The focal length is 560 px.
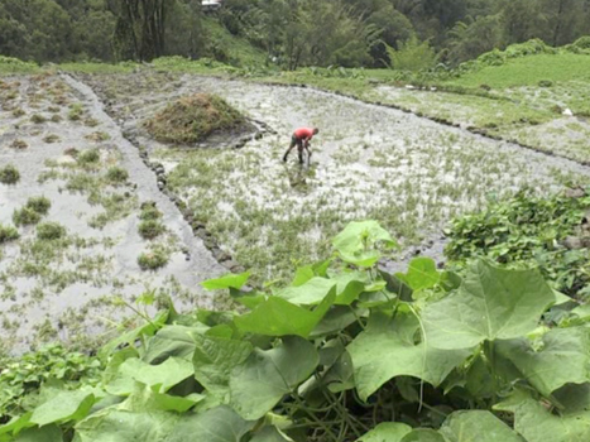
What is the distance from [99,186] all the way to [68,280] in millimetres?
3280

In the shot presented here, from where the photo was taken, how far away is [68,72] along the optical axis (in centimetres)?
1906

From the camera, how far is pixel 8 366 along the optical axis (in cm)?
426

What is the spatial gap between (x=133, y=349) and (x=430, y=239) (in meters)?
6.95

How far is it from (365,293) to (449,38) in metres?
48.1

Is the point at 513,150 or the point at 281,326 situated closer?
the point at 281,326

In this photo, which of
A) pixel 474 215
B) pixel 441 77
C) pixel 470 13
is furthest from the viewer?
pixel 470 13

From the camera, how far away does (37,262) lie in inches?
273

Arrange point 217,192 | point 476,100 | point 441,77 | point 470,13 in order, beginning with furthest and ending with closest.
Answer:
point 470,13, point 441,77, point 476,100, point 217,192

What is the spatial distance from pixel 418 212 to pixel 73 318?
17.3 feet

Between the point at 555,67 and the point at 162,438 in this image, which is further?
the point at 555,67

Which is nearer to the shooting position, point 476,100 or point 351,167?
point 351,167

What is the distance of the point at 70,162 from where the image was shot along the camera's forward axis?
1056cm

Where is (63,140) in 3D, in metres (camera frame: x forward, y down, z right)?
(11.89, -1.75, -5.03)

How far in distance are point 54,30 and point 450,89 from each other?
85.6 feet

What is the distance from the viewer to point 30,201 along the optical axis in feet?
28.1

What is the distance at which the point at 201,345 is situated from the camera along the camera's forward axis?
37.9 inches

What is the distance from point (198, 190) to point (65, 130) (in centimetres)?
512

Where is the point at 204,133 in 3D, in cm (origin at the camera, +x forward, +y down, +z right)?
(1233, -195, -203)

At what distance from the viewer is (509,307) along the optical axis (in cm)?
87

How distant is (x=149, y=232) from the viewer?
7.76 metres

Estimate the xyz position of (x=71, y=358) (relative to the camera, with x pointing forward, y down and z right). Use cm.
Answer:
(422, 106, -173)

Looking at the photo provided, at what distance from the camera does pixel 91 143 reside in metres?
11.8
